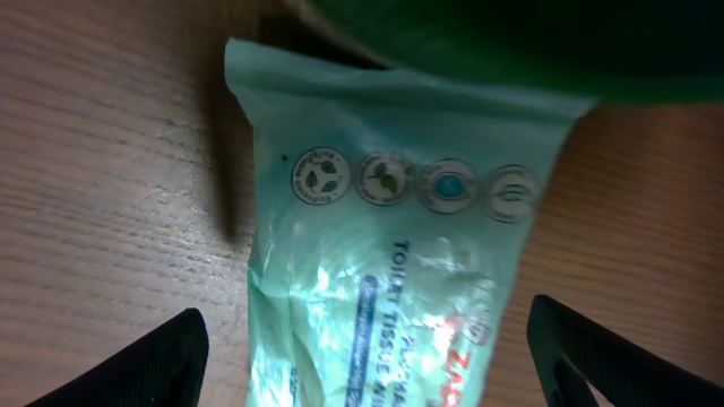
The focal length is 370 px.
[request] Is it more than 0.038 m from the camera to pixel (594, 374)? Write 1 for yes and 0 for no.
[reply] 1
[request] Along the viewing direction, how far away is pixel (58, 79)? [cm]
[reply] About 9.1 cm
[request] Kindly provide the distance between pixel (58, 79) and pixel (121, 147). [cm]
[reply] About 2.1 cm
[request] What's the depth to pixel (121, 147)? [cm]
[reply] About 10.0 cm
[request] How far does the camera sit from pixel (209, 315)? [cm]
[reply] About 12.4 cm
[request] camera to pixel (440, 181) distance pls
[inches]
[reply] About 3.4 in
